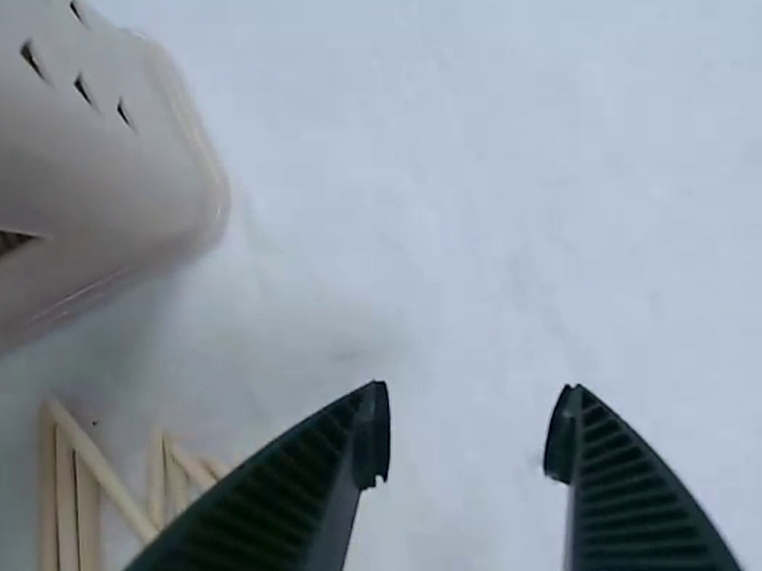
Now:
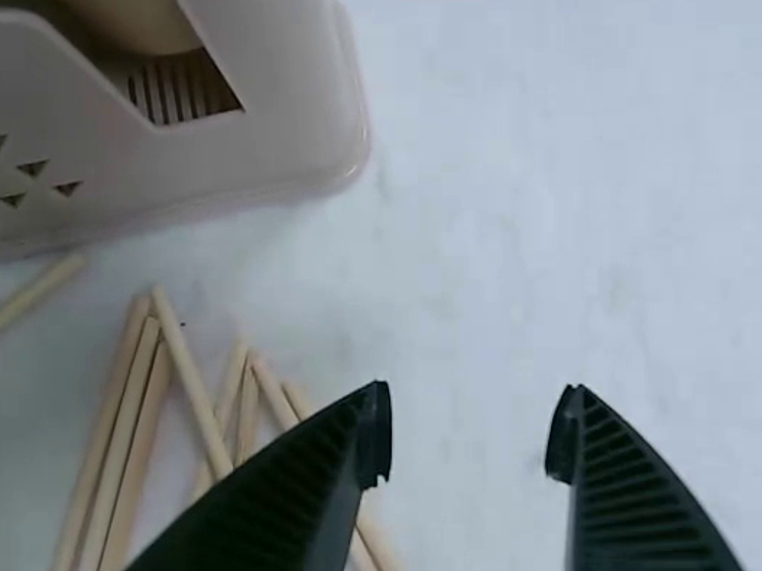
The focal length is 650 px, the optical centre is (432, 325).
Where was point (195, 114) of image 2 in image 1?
[0, 251]
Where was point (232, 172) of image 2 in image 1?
[82, 273]
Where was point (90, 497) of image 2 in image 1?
out of view
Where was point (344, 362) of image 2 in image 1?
[261, 424]
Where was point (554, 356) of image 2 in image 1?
[470, 369]
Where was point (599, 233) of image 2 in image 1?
[490, 228]
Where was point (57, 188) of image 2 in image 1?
out of view
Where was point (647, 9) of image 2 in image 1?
out of view
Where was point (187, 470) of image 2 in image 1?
hidden
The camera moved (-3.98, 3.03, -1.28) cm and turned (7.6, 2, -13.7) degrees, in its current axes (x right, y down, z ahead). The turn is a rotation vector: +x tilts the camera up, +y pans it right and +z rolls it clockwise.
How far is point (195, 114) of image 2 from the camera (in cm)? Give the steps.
Same point in image 1: (0, 251)
Lens distortion: small
Corrected for the turn = (0, 251) rotated by (-7.6, -2, 13.7) degrees = (-6, 233)
Parallax in x = -6 - 195 = -201 px
Pixels from centre = -6 - 432 = -438 px
Depth = (focal length * move right - pixels from centre * move ahead) / parallax = (650 * (-3.98) - (-438) * (-1.28)) / (-201) = (-2587 - 560.64) / (-201) = -3147.64 / (-201) = 15.7 cm
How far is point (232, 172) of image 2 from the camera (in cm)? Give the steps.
Same point in image 1: (82, 273)
Lens distortion: small
Corrected for the turn = (82, 273) rotated by (-7.6, -2, 13.7) degrees = (69, 273)
Parallax in x = 69 - 232 = -163 px
Pixels from centre = 69 - 432 = -363 px
Depth = (focal length * move right - pixels from centre * move ahead) / parallax = (650 * (-3.98) - (-363) * (-1.28)) / (-163) = (-2587 - 464.64) / (-163) = -3051.64 / (-163) = 18.7 cm
